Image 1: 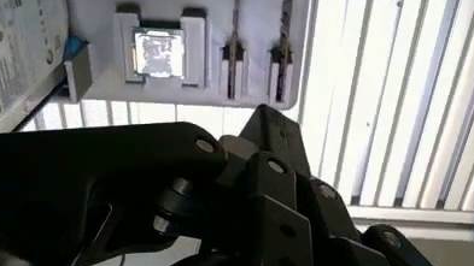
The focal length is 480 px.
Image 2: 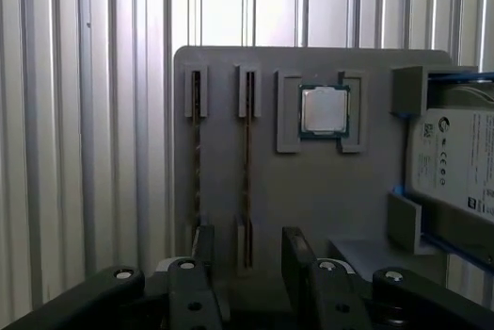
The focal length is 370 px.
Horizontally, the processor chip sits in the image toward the right.
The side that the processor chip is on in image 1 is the left.
